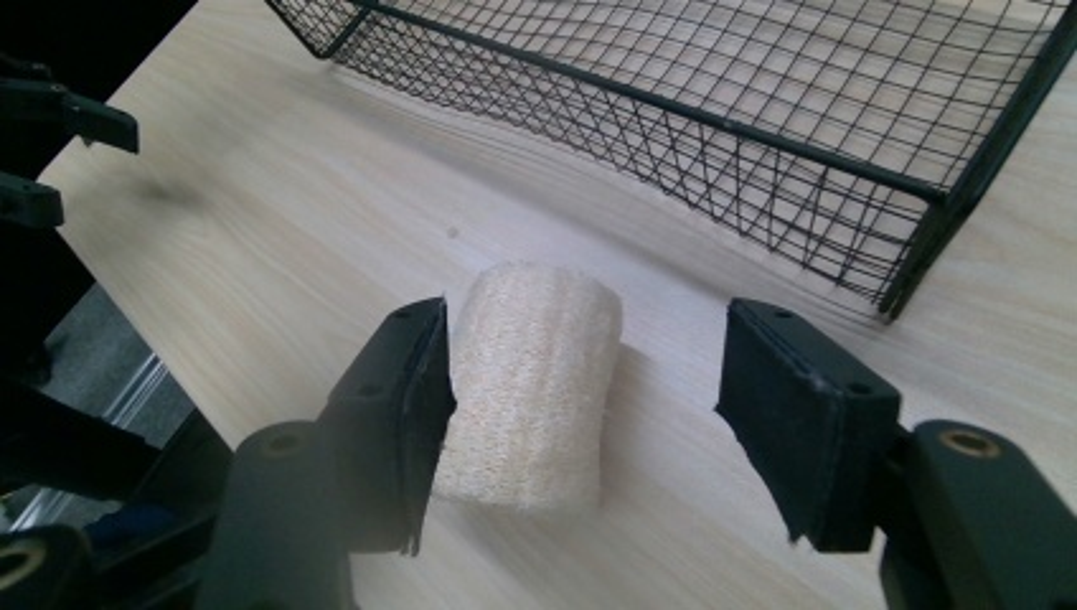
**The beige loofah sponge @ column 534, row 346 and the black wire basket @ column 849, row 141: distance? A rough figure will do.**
6 inches.

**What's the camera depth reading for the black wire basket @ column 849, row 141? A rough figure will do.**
9 inches.

